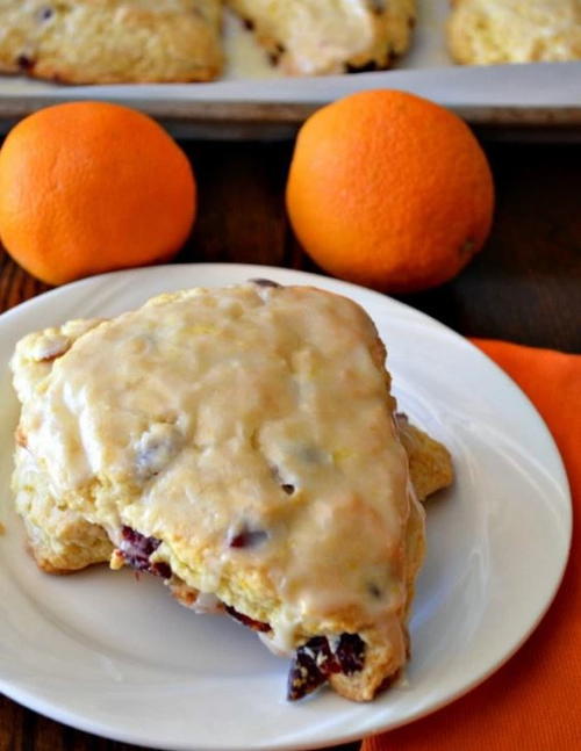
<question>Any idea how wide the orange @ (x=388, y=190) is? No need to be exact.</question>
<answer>3 inches.</answer>
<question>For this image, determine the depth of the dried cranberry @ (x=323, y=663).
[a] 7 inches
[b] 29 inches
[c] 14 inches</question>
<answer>c</answer>
